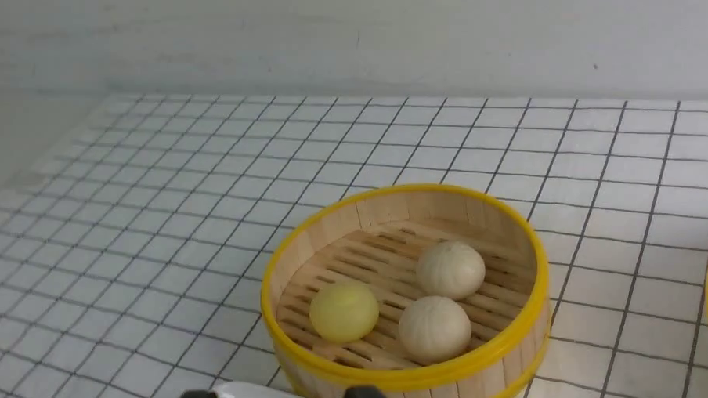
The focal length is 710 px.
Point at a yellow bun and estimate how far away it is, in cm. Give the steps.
Pixel: (345, 304)
Opposite edges: (309, 316), (377, 307)
Span in pixels = √((377 - 309)² + (316 - 307)²) = 69 px
Physical span ≈ 5.4 cm
Depth = focal length × physical span / span in pixels = 710 × 5.4 / 69 = 55.6 cm
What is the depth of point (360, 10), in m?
0.846
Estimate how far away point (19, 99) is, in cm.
127.0
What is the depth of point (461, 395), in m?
0.495
